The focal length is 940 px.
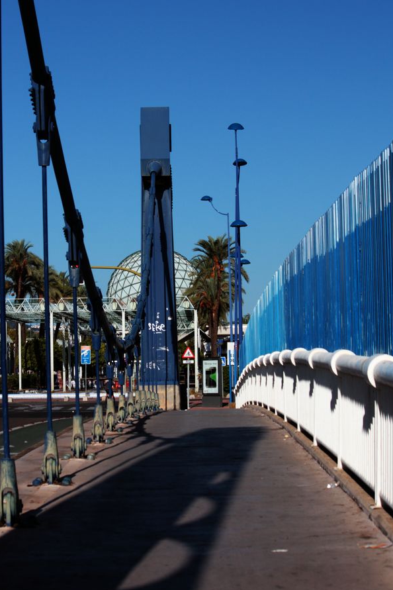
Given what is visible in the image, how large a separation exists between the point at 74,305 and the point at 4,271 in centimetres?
515

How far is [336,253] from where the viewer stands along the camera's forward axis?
10.3 metres

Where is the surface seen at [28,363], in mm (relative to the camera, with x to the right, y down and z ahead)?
(-13655, 5527, 76130)

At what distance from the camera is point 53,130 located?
1060cm

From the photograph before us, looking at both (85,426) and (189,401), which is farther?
(189,401)

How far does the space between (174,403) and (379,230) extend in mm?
30517

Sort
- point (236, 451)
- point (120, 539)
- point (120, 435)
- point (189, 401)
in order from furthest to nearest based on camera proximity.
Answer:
point (189, 401)
point (120, 435)
point (236, 451)
point (120, 539)

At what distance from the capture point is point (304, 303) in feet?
44.7

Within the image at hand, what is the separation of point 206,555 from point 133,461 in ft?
19.1

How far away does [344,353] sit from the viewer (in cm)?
898

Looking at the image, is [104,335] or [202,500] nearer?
[202,500]

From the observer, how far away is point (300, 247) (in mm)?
13571

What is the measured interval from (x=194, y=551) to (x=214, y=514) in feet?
4.75

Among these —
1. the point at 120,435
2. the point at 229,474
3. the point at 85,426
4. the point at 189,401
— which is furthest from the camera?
the point at 189,401

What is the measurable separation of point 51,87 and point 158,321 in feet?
95.9

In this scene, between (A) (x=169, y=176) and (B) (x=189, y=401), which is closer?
(A) (x=169, y=176)

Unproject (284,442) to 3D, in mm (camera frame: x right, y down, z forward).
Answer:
(1268, 2124, 13565)

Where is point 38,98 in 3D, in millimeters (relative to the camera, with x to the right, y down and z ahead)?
(-1590, -1965, 9450)

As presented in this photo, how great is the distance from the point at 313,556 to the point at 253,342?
2044 cm

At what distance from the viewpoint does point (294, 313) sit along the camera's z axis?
15139 mm

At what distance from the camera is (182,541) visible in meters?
6.61

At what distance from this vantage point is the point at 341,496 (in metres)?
8.19

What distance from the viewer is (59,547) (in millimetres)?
6552
